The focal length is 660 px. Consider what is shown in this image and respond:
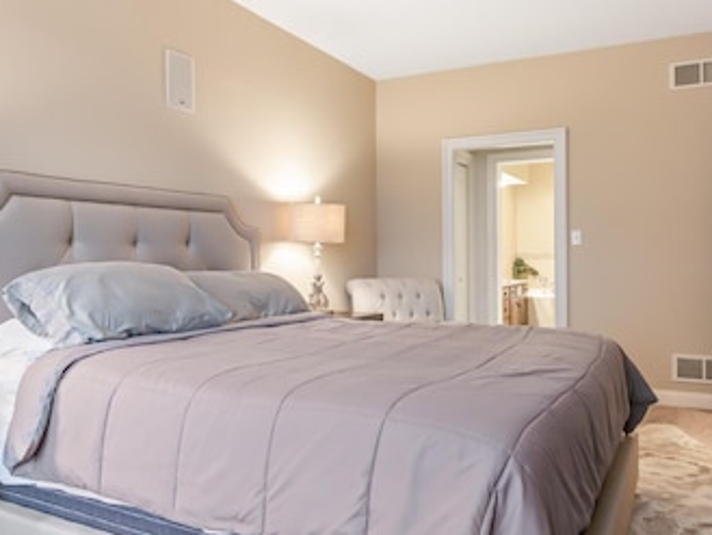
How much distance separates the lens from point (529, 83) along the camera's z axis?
5280mm

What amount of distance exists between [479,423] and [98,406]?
104 cm

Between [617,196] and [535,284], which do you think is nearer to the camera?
[617,196]

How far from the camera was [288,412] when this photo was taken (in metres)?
1.49

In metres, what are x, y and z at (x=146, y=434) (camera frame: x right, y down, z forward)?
(-0.54, 0.43, 1.65)

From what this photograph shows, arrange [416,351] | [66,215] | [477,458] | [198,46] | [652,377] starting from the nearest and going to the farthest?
[477,458] < [416,351] < [66,215] < [198,46] < [652,377]

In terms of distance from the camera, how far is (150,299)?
2401 millimetres

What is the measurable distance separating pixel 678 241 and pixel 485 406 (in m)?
3.98

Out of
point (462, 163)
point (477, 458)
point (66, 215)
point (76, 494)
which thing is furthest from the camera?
point (462, 163)

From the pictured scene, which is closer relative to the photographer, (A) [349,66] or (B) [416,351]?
(B) [416,351]

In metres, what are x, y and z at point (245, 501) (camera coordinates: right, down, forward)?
(-0.26, 0.54, 1.48)

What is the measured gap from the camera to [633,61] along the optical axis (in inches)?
196

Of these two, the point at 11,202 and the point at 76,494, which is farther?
the point at 11,202

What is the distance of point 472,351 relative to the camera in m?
2.31

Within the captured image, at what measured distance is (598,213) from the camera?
511 centimetres

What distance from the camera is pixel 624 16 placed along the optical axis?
445cm

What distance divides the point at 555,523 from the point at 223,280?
2.10 metres

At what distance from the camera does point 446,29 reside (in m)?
4.59

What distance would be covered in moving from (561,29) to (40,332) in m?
3.93

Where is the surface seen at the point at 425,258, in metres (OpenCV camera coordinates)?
(0.57, -0.07, 5.69)

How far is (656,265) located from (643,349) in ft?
2.03

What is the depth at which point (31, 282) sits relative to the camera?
2277 millimetres

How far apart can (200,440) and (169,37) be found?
2554 millimetres
